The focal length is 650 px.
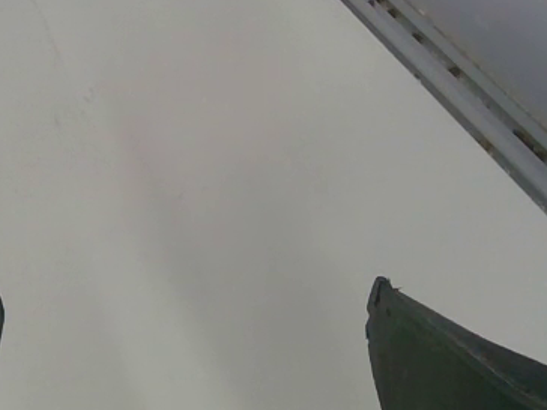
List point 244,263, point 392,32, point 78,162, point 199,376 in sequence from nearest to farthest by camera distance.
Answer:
point 199,376 < point 244,263 < point 78,162 < point 392,32

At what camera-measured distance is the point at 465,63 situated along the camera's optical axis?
513mm

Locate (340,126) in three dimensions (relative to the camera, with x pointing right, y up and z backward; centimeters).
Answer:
(4.5, 5.5, -46.8)

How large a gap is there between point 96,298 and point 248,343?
11.2 cm

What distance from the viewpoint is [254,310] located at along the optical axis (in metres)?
0.407

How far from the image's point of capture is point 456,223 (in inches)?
16.39

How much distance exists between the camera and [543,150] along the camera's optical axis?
47.2cm

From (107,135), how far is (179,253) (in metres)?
0.127

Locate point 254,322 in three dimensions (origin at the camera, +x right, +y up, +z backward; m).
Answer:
(-0.013, -0.073, -0.403)

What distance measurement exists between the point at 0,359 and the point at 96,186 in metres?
0.143

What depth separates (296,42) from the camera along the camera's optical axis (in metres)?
0.514

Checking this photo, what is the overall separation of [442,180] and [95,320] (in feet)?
0.802

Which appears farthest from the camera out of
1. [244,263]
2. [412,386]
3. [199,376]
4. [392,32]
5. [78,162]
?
[392,32]

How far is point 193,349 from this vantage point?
401 millimetres

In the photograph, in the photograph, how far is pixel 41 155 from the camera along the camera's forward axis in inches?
19.77

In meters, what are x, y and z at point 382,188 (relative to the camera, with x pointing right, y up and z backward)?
(0.069, 0.010, -0.437)

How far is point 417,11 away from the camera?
545mm

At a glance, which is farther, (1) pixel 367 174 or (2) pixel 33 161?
(2) pixel 33 161

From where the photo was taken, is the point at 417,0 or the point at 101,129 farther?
the point at 417,0

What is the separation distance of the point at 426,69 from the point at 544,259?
17.8 cm

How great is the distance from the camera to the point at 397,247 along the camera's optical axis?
16.31 inches

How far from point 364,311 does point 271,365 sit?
0.064 m
